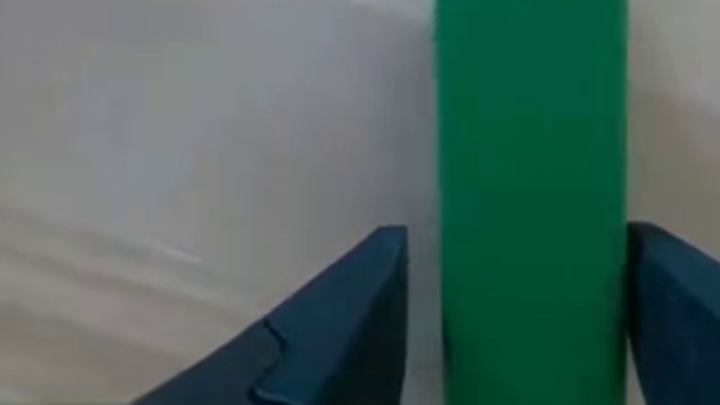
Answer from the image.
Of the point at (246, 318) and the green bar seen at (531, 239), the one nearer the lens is the green bar seen at (531, 239).
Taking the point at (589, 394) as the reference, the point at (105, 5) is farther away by 2.5 centimetres.
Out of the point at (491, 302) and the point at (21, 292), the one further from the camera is the point at (21, 292).
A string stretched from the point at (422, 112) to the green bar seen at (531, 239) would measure 2.8 centimetres.
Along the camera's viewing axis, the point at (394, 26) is 10.9 centimetres out.
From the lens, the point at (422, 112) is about 11.1 centimetres away.
